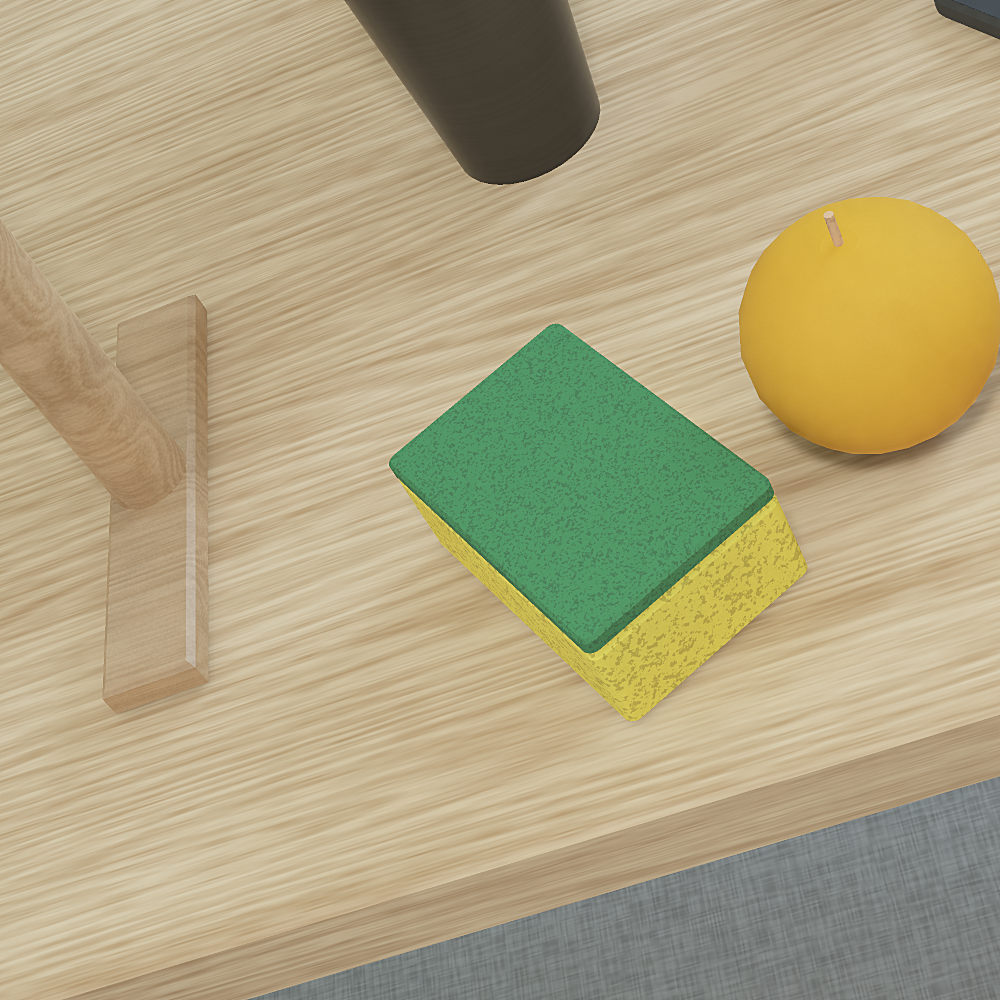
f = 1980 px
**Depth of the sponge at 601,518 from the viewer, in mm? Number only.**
499

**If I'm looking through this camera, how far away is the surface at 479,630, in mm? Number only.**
544

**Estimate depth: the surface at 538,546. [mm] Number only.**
502

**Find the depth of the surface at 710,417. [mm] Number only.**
560

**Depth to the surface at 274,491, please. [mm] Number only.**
610

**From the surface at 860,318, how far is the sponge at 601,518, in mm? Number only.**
81

